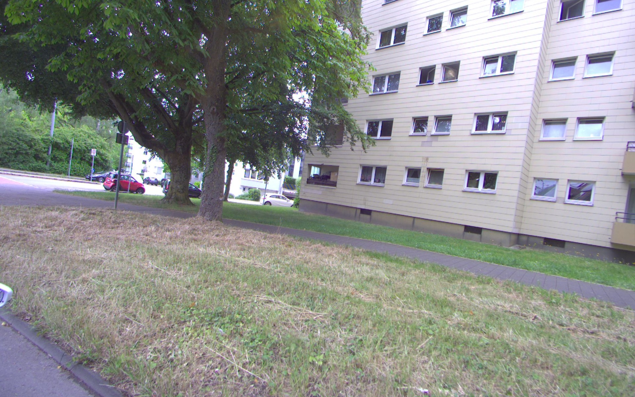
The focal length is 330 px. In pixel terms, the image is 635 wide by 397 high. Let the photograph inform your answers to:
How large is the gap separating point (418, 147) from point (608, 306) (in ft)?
41.8

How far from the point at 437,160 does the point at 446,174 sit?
0.89 m

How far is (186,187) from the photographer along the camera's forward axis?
53.1ft

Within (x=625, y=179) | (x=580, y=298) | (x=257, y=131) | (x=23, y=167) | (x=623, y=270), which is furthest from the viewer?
(x=23, y=167)

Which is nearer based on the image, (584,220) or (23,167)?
(584,220)

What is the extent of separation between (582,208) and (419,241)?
7.84 m

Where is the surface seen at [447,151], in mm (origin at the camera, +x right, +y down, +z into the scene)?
(6445, -2722, 16382)

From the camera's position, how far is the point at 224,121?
8.50 meters

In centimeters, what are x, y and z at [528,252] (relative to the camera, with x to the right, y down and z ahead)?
(815, 170, 1270)

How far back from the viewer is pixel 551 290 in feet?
20.1

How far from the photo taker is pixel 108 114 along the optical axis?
18.1 metres

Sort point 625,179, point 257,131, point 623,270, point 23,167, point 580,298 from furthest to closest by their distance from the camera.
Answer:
point 23,167, point 257,131, point 625,179, point 623,270, point 580,298

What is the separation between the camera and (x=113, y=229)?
6.95 meters

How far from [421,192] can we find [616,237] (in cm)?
783

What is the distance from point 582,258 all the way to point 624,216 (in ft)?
8.02

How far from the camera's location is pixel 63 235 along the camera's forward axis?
18.6ft

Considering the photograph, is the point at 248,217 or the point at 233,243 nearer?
the point at 233,243

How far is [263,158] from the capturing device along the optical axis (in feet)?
65.8

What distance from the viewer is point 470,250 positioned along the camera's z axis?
1133cm

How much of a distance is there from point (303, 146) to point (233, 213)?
5222mm

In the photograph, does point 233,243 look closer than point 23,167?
Yes

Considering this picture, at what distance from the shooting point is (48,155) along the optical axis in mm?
36725

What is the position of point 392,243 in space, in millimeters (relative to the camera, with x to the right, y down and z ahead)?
(2461, 1180, 10975)
